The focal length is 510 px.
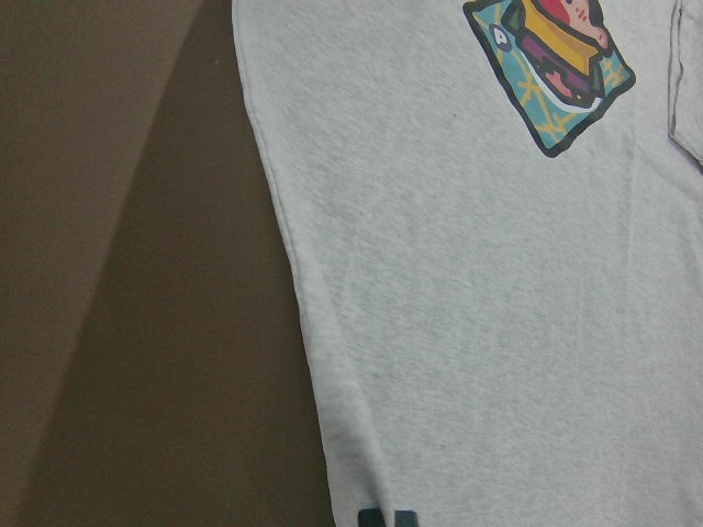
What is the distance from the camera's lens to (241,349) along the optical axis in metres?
0.251

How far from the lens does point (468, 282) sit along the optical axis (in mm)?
337

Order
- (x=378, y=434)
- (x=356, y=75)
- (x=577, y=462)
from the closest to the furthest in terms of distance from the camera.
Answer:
1. (x=378, y=434)
2. (x=356, y=75)
3. (x=577, y=462)

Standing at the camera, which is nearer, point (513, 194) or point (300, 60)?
point (300, 60)

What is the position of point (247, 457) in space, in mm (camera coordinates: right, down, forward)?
(-50, 91, 245)

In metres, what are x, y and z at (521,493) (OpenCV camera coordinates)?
(0.110, 0.147, 0.331)

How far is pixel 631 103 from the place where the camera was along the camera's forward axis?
18.82 inches

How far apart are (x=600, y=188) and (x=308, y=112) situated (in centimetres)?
27.2

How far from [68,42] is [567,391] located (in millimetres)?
371

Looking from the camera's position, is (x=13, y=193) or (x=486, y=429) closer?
(x=13, y=193)

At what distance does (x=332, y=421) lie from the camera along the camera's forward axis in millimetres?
254

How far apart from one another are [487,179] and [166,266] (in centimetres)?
22.9

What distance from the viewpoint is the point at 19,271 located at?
0.688ft

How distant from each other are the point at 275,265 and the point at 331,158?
0.244ft

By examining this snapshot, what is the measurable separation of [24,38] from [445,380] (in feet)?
0.918

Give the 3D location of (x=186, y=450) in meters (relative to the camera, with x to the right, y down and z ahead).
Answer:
(-0.075, 0.083, 0.231)

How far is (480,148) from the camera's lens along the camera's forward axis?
0.364 meters

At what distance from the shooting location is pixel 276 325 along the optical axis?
263 mm

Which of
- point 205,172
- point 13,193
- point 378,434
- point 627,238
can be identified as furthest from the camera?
point 627,238

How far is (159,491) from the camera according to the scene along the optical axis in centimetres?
22.3

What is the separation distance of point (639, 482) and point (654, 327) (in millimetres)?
129

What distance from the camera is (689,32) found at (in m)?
0.576

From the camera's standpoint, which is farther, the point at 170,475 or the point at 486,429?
the point at 486,429
